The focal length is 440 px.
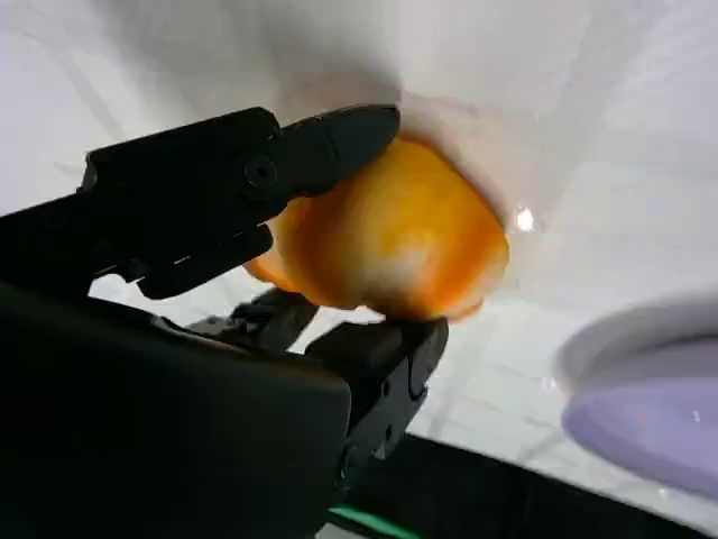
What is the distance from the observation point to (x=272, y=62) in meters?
0.127

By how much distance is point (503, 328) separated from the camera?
226mm

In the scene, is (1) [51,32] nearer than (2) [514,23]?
No

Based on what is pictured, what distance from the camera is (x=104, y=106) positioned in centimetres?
17.0

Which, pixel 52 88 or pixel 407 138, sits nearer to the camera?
pixel 407 138

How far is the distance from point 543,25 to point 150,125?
0.143 m

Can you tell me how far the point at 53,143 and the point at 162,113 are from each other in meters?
0.085

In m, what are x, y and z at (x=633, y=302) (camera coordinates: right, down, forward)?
(0.108, 0.011, 0.171)

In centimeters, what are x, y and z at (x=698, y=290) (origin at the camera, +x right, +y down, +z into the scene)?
(12.0, 0.6, 15.4)

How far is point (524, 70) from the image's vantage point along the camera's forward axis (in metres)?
0.106

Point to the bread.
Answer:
(387, 236)

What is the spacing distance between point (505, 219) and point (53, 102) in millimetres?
186

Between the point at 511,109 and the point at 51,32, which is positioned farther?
the point at 51,32

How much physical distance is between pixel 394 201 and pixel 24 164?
0.232 meters

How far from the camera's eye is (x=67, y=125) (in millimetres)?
190

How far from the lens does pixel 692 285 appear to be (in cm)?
15.3

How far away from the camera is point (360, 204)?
0.112m

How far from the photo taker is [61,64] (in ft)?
0.517

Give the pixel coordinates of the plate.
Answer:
(640, 394)
